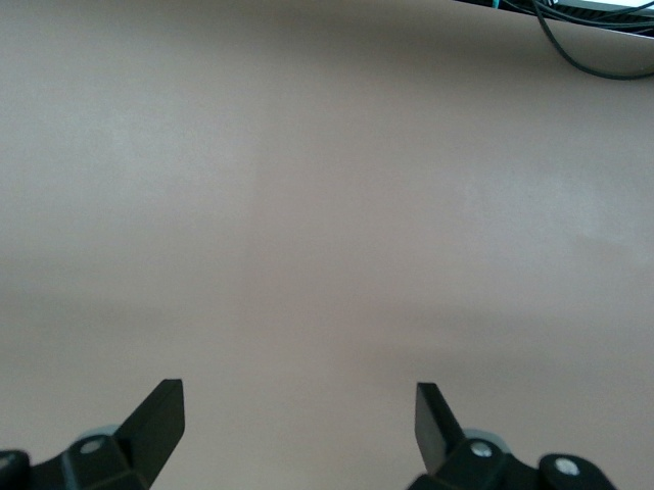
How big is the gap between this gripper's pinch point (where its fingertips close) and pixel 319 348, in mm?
412

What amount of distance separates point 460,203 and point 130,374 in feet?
1.732

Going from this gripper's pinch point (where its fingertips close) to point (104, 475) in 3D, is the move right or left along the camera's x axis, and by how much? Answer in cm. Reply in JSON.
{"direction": "left", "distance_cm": 4.3}

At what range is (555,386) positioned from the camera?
0.584 meters

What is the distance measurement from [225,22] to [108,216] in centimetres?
30.7

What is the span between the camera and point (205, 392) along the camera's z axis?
0.567 meters

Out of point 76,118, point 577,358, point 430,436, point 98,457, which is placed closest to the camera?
point 98,457

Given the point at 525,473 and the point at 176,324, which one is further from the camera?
the point at 176,324

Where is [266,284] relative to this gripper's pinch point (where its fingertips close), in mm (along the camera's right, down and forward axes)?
(-78, -7, 392)

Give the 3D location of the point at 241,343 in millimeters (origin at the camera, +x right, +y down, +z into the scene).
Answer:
(-125, 138, 562)

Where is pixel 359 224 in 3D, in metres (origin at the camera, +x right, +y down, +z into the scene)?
(0.041, -0.031, 0.553)

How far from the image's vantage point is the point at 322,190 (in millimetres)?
547

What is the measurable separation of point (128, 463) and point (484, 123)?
1.857ft

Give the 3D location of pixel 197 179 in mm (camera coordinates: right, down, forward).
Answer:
(-180, -92, 540)

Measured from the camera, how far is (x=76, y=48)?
0.520 m

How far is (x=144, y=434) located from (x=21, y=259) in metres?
0.564

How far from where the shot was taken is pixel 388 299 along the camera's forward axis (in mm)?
564

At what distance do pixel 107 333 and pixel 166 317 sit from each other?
0.281 feet

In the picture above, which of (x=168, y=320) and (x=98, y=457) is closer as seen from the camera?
(x=98, y=457)

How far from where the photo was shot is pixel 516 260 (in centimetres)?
56.6

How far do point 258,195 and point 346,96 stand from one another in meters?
0.182

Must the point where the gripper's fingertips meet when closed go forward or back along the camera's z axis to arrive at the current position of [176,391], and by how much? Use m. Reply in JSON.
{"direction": "back", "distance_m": 0.020}

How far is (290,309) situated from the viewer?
56.0 centimetres

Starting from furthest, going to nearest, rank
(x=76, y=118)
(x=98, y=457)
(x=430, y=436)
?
(x=76, y=118) → (x=430, y=436) → (x=98, y=457)

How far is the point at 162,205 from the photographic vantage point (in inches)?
21.33

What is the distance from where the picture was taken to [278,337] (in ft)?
1.847

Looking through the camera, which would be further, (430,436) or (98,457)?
(430,436)
